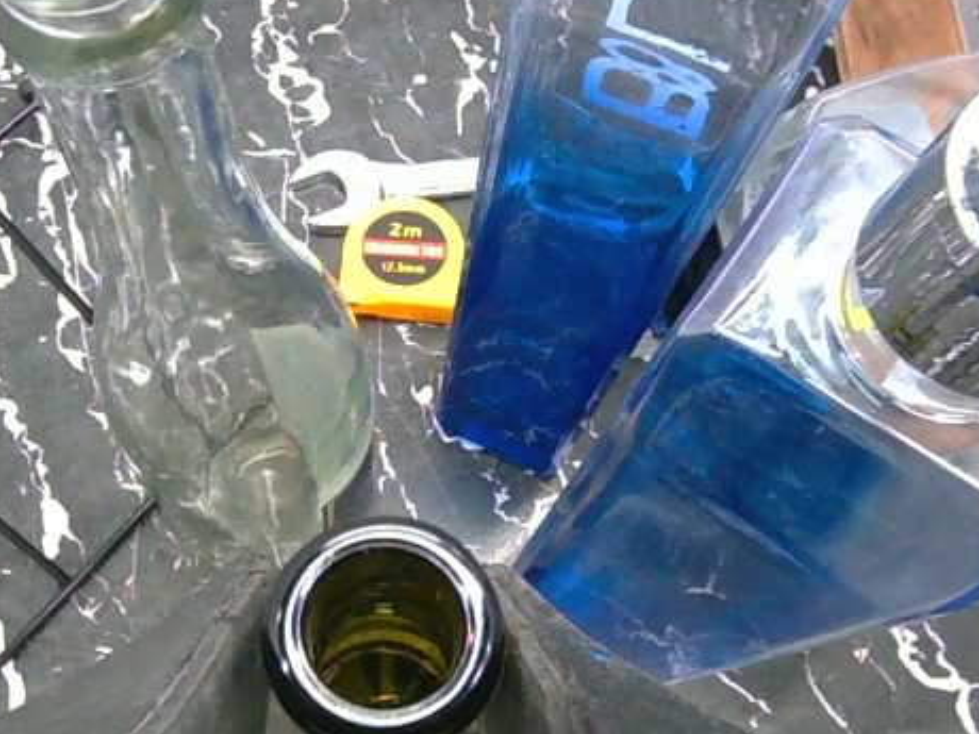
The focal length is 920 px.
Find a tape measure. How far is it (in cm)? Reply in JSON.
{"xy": [405, 241], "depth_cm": 42.5}
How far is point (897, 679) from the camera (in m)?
0.39
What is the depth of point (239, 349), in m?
0.22
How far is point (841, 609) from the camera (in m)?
0.15
